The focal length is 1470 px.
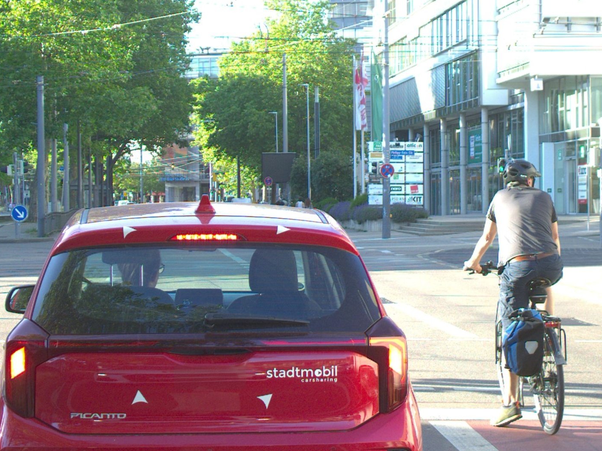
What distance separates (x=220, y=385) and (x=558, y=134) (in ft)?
235

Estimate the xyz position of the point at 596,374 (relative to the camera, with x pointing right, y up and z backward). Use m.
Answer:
(2.63, -1.31, -13.11)

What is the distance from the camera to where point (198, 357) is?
5113mm

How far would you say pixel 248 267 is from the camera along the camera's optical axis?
5353 millimetres

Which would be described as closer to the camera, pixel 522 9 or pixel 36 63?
pixel 36 63

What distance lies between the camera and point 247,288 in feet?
17.5

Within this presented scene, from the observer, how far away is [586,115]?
2718 inches

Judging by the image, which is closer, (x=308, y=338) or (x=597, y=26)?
(x=308, y=338)

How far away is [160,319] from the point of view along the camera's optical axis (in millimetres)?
5254

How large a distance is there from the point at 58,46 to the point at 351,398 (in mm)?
57746

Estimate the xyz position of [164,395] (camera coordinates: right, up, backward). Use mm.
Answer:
(-475, -584, -5101)

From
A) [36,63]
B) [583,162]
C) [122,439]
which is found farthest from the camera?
[583,162]

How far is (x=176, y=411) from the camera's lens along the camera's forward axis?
5.07m

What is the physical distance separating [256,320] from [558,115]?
235ft

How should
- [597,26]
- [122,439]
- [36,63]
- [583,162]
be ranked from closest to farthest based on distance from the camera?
1. [122,439]
2. [36,63]
3. [597,26]
4. [583,162]

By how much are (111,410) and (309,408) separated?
0.69 meters

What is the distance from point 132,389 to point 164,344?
19 cm

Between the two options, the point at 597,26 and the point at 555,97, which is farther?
the point at 555,97

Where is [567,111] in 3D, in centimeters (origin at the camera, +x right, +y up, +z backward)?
(1360, 579, -7505)

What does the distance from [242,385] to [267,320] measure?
0.26 meters

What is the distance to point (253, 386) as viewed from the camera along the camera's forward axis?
5.12m

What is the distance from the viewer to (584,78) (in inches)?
2891

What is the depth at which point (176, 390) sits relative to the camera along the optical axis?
506 cm
